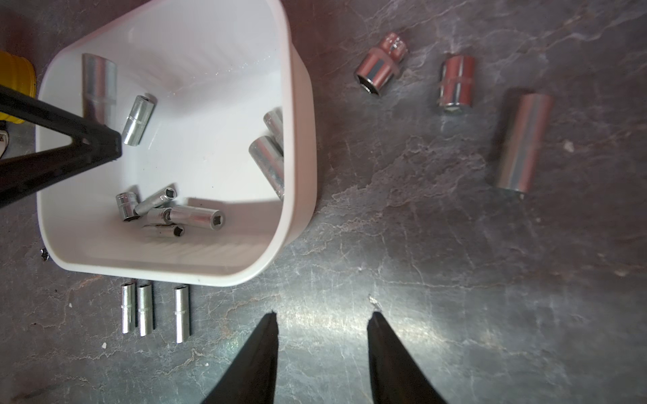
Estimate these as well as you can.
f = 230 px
> Nudge the short socket @ (126, 199) a little leftward in the picture: are the shiny socket @ (266, 153) and the short socket @ (126, 199) then further apart or closer together?
Further apart.
> Reading the image from right to left, which do you come to first, the short socket @ (126, 199) or the shiny socket @ (266, 153)?
The shiny socket.
> If this photo were placed immediately to the left of another photo, would the slim chrome socket @ (203, 217) be closer to the join than to this photo's outer edge?
No.
> If y increases upward from the bottom of the image, is the y of the slim chrome socket @ (203, 217) minus the y of the shiny socket @ (266, 153) positive or negative?
Negative.
> If air were blown at the long thin socket @ (185, 333) from the photo's middle outward, which way would the long thin socket @ (185, 333) be pushed, right or left?
Left.
